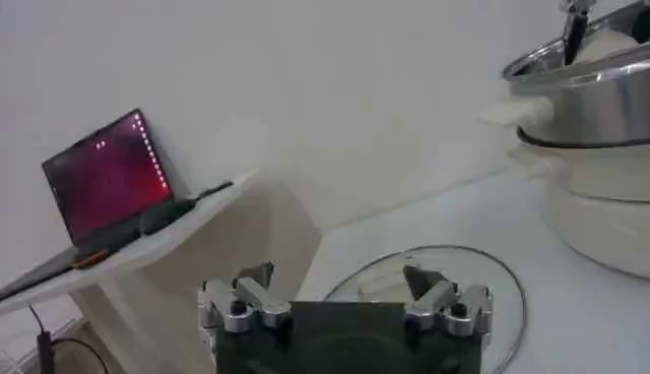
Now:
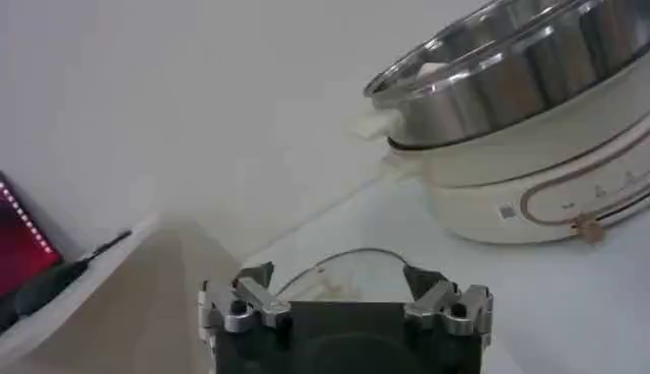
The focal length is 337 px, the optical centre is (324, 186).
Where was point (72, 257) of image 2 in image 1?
[181, 195]
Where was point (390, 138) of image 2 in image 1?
[521, 131]
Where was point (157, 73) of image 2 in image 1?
[280, 37]
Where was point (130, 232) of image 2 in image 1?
[231, 183]
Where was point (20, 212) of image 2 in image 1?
[149, 149]
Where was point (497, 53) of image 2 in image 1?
out of view
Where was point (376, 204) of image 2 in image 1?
[476, 202]
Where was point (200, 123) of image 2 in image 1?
[311, 91]
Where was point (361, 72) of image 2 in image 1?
[488, 57]
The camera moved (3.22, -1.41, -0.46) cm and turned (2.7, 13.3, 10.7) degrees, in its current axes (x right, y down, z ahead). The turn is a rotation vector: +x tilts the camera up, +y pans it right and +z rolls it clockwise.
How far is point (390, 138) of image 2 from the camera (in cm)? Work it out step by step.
Match in image 1: (521, 131)
Lens distortion: small
Without the rotation = (521, 131) rotated by (-2.7, -13.3, -10.7) degrees = (416, 126)
Disparity in x = 416 - 390 = 26 px
Pixels from centre = 416 - 324 = 92 px
Depth = (focal length * move right - pixels from centre * move ahead) / disparity = (337 * 3.22 - 92 * (-0.46)) / 26 = (1085.14 - (-42.32)) / 26 = 1127.46 / 26 = 43.4 cm
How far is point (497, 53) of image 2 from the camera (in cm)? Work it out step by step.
Match in image 1: out of view, so can't triangulate
Depth: about 26.7 cm
